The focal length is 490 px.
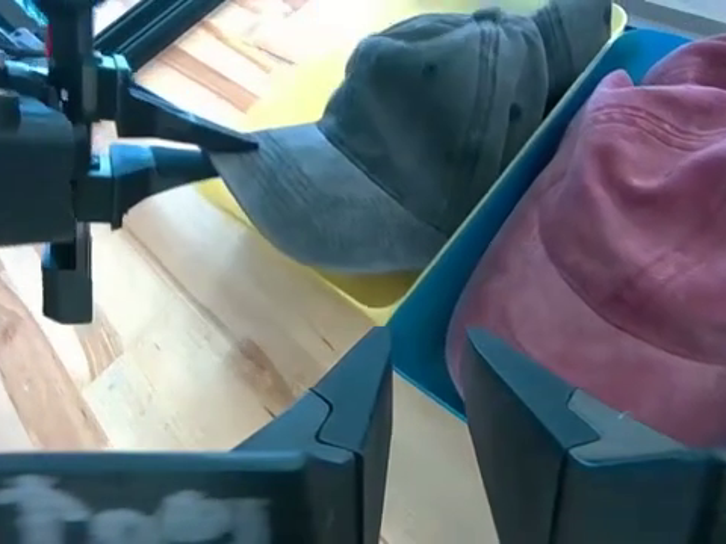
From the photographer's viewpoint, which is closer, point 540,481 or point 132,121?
point 540,481

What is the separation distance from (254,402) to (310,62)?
1.051 ft

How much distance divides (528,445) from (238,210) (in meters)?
0.360

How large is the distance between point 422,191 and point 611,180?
0.119 metres

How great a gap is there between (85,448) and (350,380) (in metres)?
0.331

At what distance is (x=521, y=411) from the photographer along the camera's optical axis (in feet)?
0.224

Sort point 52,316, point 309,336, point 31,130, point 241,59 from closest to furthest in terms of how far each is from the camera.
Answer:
point 31,130 → point 52,316 → point 309,336 → point 241,59

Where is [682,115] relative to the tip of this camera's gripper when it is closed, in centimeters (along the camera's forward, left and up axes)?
(9.1, -11.8, 8.5)

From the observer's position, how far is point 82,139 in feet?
0.746

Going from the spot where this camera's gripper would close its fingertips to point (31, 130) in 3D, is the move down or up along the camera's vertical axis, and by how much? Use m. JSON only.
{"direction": "up", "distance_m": 0.069}

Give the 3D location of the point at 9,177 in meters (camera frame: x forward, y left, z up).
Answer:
(0.183, 0.127, 0.034)

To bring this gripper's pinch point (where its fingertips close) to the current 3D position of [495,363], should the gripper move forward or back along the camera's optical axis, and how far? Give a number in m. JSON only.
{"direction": "back", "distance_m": 0.025}

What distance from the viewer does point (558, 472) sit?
0.190 ft

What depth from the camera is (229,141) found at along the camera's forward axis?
26.7 cm

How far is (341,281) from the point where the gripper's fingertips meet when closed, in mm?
232

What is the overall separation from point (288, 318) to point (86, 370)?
15.7 cm

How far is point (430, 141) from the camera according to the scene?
11.35 inches

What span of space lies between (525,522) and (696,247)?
0.161 meters

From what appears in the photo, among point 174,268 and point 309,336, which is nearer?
point 309,336

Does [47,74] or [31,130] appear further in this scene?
[47,74]

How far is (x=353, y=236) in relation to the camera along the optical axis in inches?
11.54

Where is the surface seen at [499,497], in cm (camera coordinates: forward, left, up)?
(8.0, -2.3, -3.7)

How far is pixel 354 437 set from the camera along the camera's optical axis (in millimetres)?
62

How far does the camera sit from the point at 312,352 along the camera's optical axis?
0.323 m

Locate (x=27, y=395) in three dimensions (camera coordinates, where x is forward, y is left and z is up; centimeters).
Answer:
(37.2, 24.5, -9.1)

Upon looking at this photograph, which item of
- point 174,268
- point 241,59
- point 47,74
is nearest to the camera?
point 47,74

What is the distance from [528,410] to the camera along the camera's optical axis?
67 mm
